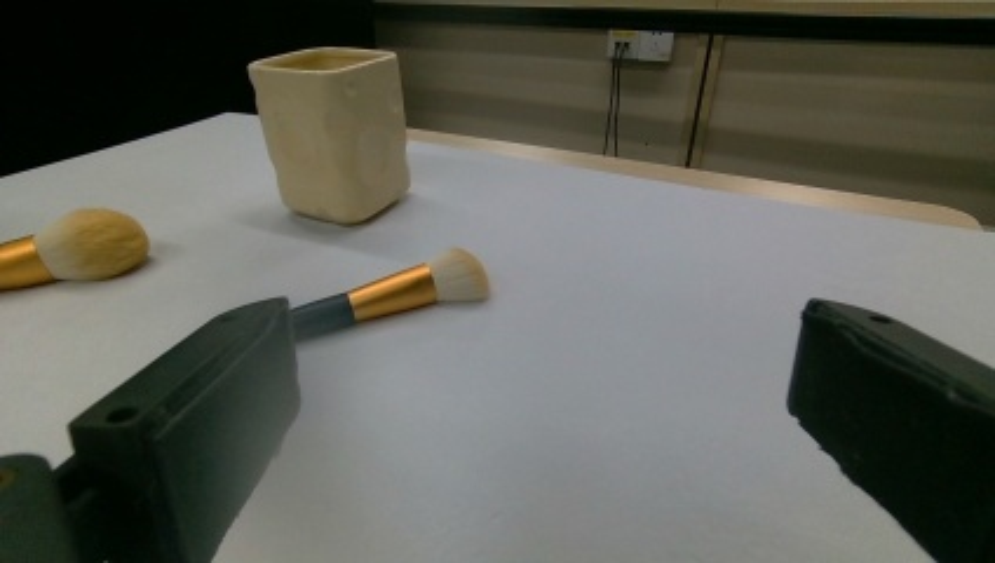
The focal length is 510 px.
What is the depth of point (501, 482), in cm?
19.1
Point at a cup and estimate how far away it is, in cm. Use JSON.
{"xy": [329, 102], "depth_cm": 31.8}
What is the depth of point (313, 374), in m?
0.243
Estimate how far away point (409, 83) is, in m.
1.708
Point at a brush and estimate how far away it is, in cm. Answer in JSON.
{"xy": [92, 245], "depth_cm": 30.4}
